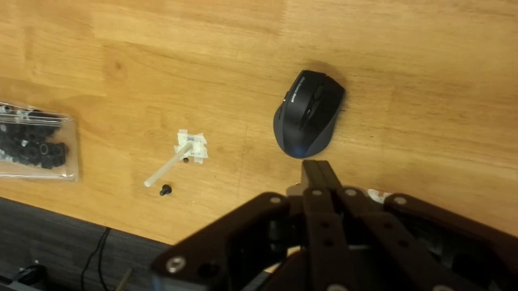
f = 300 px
Operator: Seen from the camera, which is farther off, the small dark screw or the black mouse?
Robot: small dark screw
Operator: is the black mouse over 51 millimetres wide
Reply YES or NO.
Robot: YES
Operator: How big is the black mouse along its longest side? In millimeters, please.
Robot: 103
